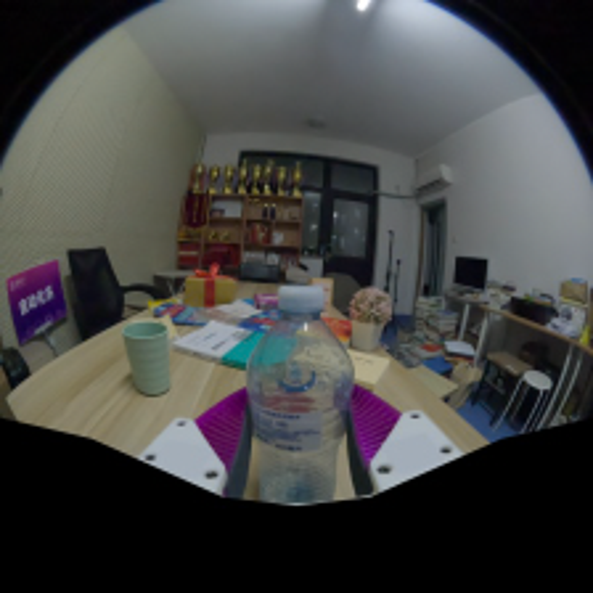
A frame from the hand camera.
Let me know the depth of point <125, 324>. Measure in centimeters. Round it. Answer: 57
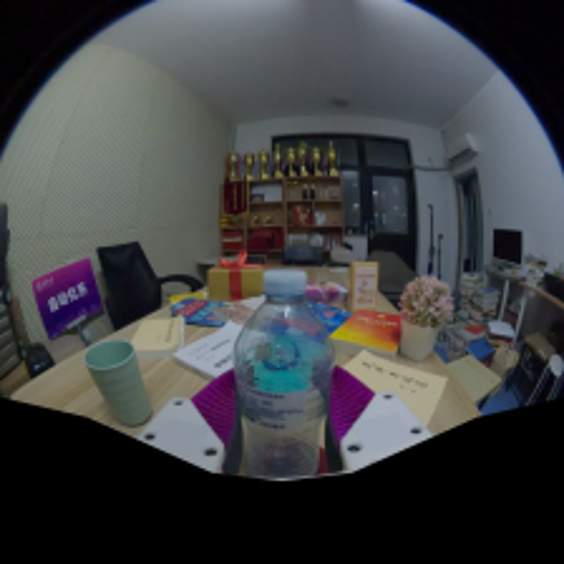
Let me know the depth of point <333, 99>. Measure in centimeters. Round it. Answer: 234
